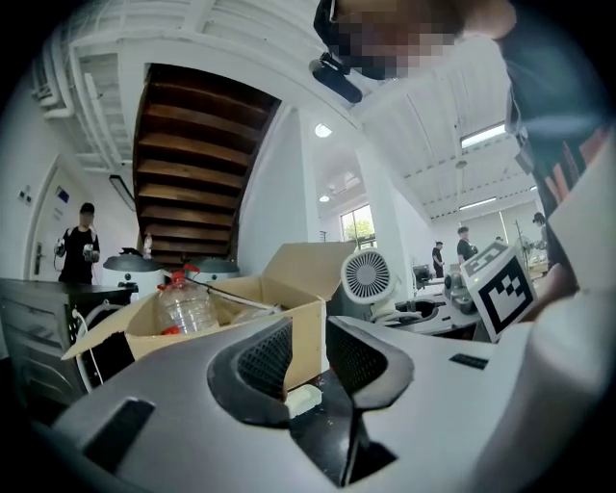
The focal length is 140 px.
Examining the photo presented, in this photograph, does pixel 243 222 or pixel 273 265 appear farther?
pixel 243 222

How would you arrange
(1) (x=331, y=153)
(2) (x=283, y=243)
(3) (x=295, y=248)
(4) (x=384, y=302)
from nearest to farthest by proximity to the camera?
(4) (x=384, y=302) < (3) (x=295, y=248) < (2) (x=283, y=243) < (1) (x=331, y=153)

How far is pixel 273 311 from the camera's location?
51.9 cm

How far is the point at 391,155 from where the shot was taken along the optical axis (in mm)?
2051

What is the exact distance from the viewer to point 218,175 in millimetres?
1370

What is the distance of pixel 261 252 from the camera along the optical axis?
1.346m

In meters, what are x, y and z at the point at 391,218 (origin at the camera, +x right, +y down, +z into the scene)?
(0.795, -0.269, 1.283)

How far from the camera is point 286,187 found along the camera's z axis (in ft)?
3.436

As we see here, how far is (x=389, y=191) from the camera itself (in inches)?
50.90

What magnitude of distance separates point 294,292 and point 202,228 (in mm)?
1891

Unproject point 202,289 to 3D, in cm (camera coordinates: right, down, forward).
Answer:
(-49.0, 20.1, 56.9)

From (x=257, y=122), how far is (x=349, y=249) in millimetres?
1564

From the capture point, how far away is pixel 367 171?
58.24 inches

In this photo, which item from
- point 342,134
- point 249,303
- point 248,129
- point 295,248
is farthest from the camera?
point 342,134

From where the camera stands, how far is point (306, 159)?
0.921 metres

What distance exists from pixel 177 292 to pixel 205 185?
4.838 feet

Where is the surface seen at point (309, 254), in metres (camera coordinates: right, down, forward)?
(0.003, 0.043, 0.697)

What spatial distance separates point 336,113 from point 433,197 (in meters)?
4.114

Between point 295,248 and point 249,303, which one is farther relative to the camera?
point 295,248

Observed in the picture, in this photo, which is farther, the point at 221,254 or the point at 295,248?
the point at 221,254

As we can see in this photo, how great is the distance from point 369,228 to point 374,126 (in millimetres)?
3247

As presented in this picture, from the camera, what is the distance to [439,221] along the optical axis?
16.382 ft

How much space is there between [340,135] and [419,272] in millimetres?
6006
